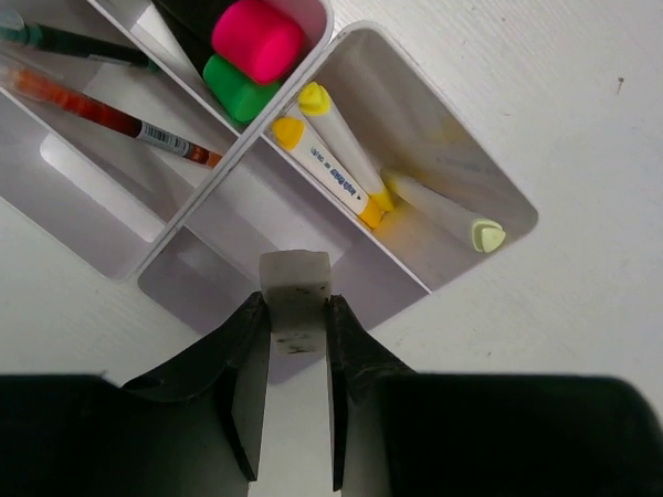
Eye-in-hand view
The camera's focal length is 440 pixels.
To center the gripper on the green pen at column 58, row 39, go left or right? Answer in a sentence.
Measured against the claw, the green pen at column 58, row 39 lies left.

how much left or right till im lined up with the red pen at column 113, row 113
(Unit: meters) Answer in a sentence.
Centering the tool tip on the red pen at column 113, row 113 calls for a sideways translation of 0.086 meters left.

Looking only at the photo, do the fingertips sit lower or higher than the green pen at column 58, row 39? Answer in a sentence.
In the photo, the fingertips appear lower than the green pen at column 58, row 39.

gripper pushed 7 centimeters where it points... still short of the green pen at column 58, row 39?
Yes

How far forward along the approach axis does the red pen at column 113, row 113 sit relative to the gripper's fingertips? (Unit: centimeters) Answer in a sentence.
Counting only the direction the gripper points, the red pen at column 113, row 113 is ahead of the jaw tips by 9.1 centimeters.

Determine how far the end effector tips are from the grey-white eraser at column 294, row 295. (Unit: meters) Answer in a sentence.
The gap between the jaw tips and the grey-white eraser at column 294, row 295 is about 0.013 meters.

